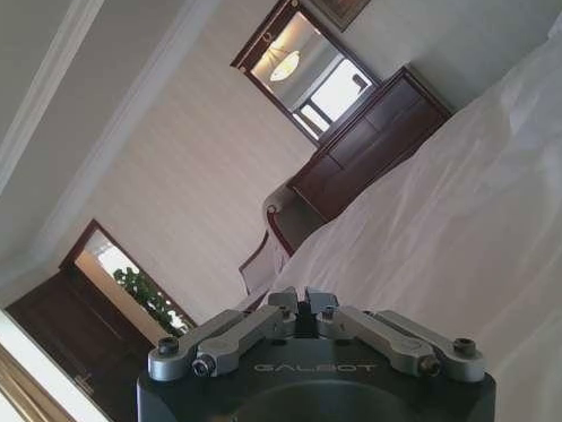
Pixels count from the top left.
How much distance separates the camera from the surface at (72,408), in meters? 4.50 m.
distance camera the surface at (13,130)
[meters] 3.18 m.
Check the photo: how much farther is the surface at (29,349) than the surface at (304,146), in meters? 0.81 m.
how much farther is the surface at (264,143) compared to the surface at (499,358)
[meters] 3.39 m.
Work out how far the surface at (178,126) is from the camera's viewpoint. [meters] 3.93 m.
